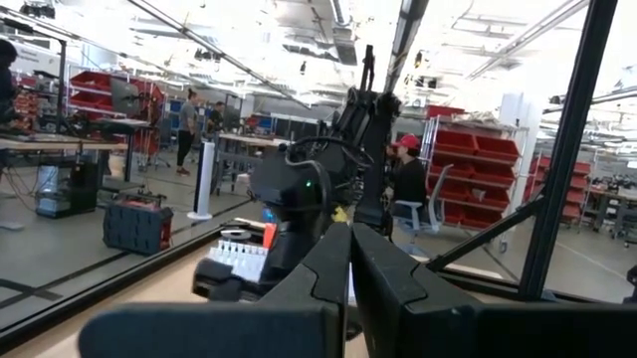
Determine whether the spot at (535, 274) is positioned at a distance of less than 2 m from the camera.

Yes

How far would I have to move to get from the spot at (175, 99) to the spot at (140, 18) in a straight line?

1.27 m

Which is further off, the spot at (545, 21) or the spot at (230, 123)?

The spot at (230, 123)

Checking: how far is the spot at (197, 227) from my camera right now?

3.50 m

